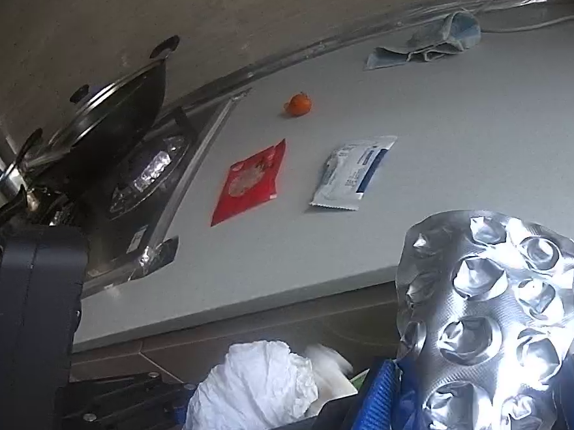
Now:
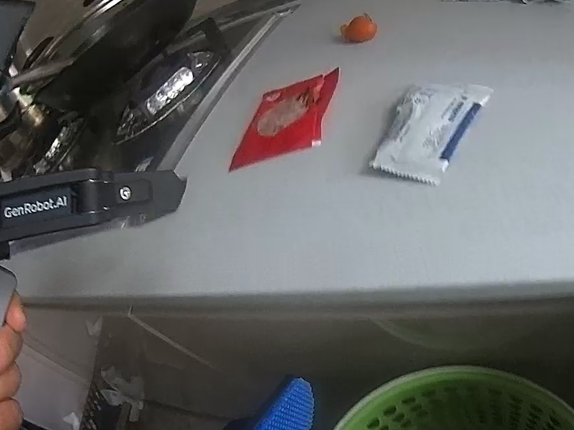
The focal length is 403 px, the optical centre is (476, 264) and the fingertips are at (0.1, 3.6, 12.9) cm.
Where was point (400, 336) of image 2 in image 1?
[348, 334]
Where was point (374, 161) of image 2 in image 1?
[312, 201]
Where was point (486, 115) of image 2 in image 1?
[393, 156]
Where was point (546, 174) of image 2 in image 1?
[435, 189]
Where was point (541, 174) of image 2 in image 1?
[431, 190]
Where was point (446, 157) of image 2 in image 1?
[361, 191]
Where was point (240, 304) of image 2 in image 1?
[228, 315]
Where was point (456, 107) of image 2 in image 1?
[368, 154]
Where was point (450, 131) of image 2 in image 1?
[364, 172]
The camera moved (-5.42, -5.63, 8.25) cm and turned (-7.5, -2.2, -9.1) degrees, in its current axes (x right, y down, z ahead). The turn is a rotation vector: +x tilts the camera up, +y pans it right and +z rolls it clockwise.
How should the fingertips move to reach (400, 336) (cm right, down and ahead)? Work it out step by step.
In image 1: (348, 334)
Lens distortion: small
Without the rotation = (348, 334) rotated by (7.5, 2.2, 9.1) degrees = (361, 261)
Parallax in y = 261 - 336 = -75 px
Pixels from centre = 261 - 264 = -3 px
Depth = (focal length * move down - pixels from centre * move ahead) / parallax = (403 * (-5.63) - (-3) * 8.25) / (-75) = (-2268.89 - (-24.75)) / (-75) = -2244.14 / (-75) = 29.9 cm
Right of the camera ~ -5.8 cm
Down from the camera ~ 5.5 cm
From the fingertips = (right, down, depth) - fingertips = (-5.8, 5.5, 29.9) - (0.1, 3.6, 12.9) = (-5.9, 1.9, 17.0) cm
Is that point where the fingertips would close? no
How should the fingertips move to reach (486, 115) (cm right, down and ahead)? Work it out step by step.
In image 1: (393, 156)
Lens distortion: too large to triangulate
Depth ~ 28.8 cm
Right of the camera ~ 0.8 cm
Down from the camera ~ -11.2 cm
From the fingertips = (right, down, depth) - fingertips = (0.8, -11.2, 28.8) - (0.1, 3.6, 12.9) = (0.7, -14.8, 15.9) cm
Is that point where the fingertips would close? no
